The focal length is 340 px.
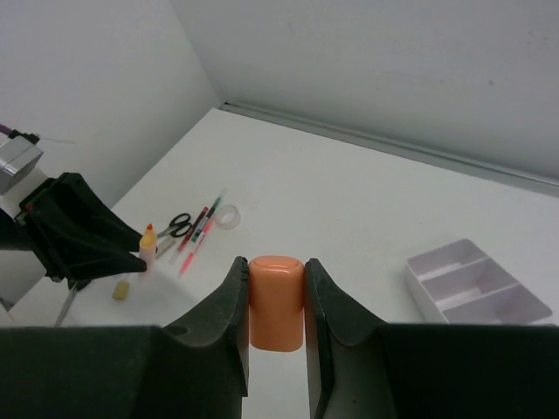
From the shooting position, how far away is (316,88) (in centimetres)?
78.6

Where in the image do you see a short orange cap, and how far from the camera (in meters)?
(276, 301), 0.132 meters

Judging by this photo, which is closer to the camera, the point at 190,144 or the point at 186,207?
the point at 186,207

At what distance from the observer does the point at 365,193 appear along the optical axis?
0.652m

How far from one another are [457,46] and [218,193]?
1.719 ft

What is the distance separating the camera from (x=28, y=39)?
0.671 m

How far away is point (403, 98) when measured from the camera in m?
0.664

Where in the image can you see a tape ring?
(229, 216)

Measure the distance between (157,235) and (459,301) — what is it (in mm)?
584

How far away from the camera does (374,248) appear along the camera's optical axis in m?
0.578

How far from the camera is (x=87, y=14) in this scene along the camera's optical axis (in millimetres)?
734

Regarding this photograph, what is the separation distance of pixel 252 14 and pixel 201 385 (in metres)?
0.822

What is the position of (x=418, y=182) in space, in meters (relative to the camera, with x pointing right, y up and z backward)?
(0.249, 0.055, -0.632)

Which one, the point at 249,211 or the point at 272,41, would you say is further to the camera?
the point at 272,41

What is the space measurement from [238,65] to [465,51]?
1.834ft

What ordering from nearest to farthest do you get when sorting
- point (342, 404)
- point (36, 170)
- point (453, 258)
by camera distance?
point (342, 404)
point (36, 170)
point (453, 258)

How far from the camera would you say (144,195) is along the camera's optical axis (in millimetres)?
831

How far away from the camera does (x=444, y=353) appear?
0.032m

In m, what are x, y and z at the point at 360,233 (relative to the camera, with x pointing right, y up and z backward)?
(0.134, -0.038, -0.602)
